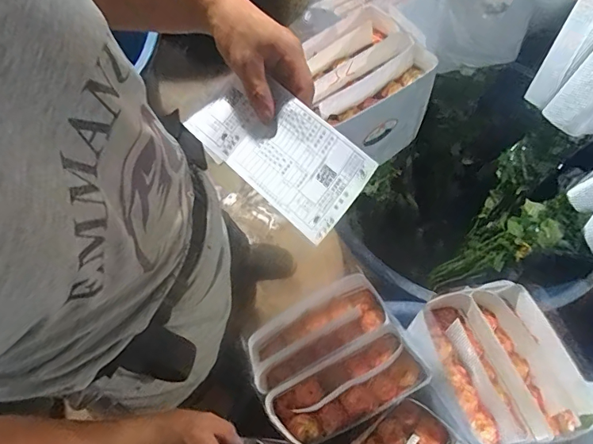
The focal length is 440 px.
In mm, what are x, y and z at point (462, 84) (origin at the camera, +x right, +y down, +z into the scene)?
(381, -316, 1011)

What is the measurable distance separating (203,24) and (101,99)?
176mm

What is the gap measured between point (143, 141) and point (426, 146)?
95.1 cm

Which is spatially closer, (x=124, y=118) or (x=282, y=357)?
(x=124, y=118)

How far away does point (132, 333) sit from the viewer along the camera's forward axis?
1.202 ft

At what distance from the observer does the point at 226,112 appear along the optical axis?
43.6 centimetres

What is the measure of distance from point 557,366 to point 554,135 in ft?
1.81

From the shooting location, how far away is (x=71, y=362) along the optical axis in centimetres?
34.5

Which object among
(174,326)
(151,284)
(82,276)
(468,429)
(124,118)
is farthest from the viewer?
(468,429)

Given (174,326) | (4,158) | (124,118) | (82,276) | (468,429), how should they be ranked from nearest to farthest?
(4,158) < (82,276) < (124,118) < (174,326) < (468,429)

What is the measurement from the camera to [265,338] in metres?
0.68

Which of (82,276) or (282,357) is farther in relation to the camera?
(282,357)

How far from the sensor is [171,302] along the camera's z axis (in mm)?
417

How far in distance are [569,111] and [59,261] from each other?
936 millimetres

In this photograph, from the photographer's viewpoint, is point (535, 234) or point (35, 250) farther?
point (535, 234)

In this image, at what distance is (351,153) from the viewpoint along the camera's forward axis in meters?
0.39

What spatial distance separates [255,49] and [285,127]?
74mm

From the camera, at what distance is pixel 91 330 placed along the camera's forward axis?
341mm

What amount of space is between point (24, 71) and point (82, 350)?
0.21m

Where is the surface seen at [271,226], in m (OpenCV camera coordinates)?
(-0.078, 0.014, 1.381)

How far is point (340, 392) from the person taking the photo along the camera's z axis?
24.90 inches

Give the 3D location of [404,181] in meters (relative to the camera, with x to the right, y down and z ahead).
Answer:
(0.262, -0.097, 1.068)

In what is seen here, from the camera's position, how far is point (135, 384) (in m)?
0.45
